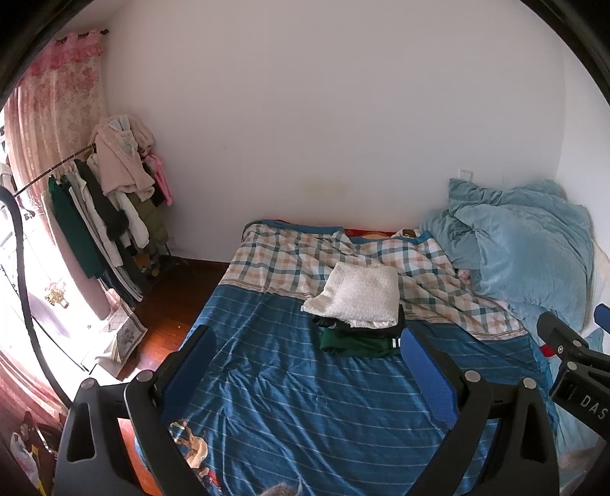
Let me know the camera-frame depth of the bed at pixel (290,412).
Approximately 26.1 in.
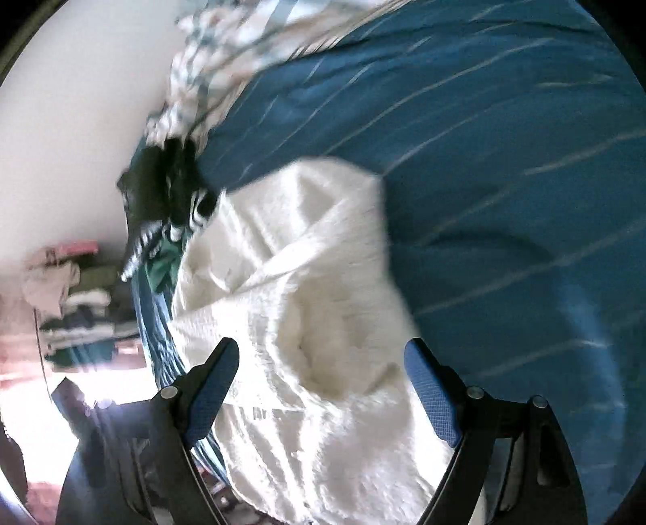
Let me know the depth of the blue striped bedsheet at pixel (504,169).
Approximately 5.1 in.
